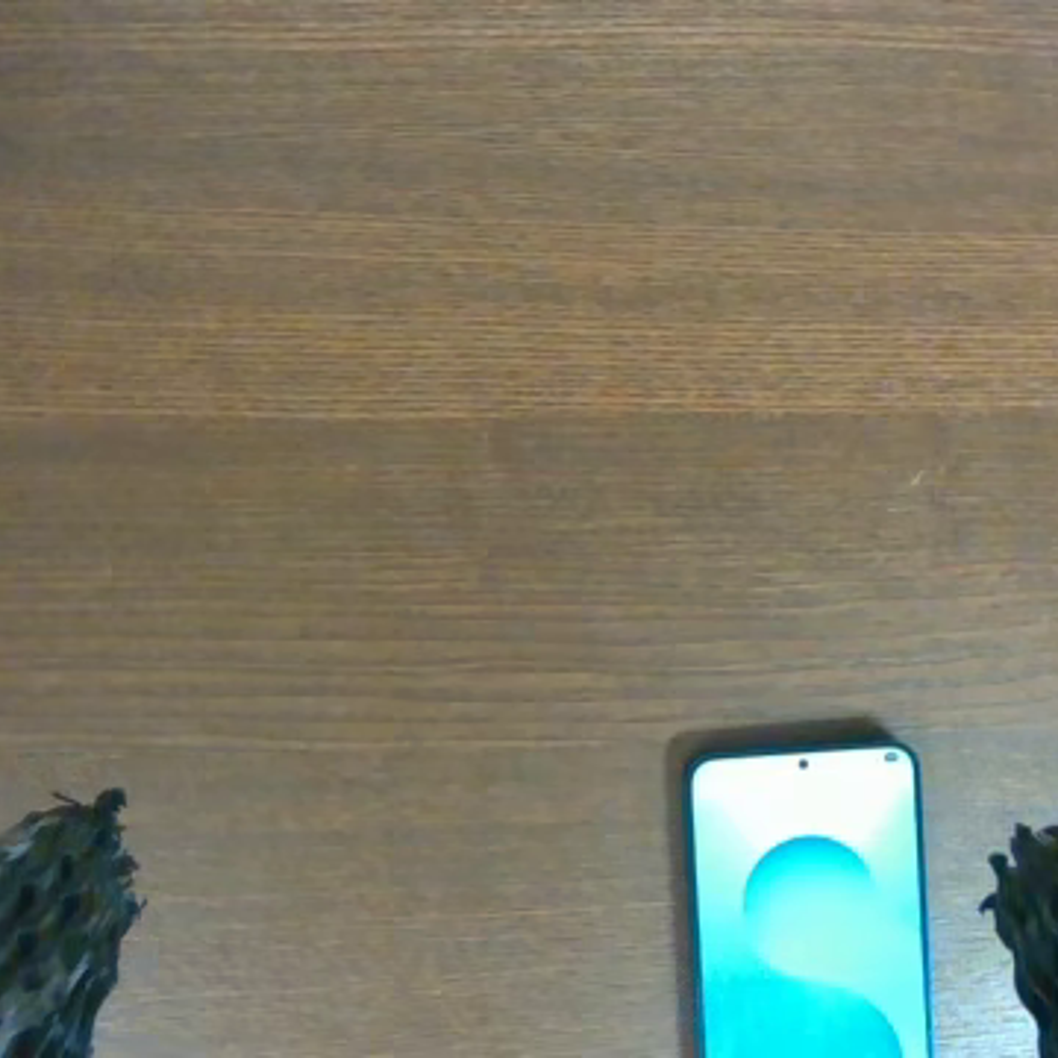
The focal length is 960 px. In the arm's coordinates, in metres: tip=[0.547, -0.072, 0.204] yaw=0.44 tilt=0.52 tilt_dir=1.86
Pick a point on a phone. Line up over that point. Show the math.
Phone: at (800, 812)
Where the gripper would land: (523, 673)
Offset right in the picture ~ 0.087 m
Offset up in the picture ~ -0.043 m
Picture right, in the arm's axes = (cos(yaw), sin(yaw)) = (cos(0.44), sin(0.44)) = (0.905, 0.426)
Picture up, in the arm's axes = (-sin(yaw), cos(yaw)) = (-0.426, 0.905)
Move = offset right * picture right + offset up * picture up = 0.087 * (0.905, 0.426) + (-0.043) * (-0.426, 0.905) = (0.097, -0.002) m
Target = tip + move = (0.547, -0.072) + (0.097, -0.002) = (0.644, -0.074) m
Distance to move = sqrt(0.097**2 + (-0.002)**2) = 0.097 m
Already lined up (within 0.02 m)? 0.097 >= 0.02, so no
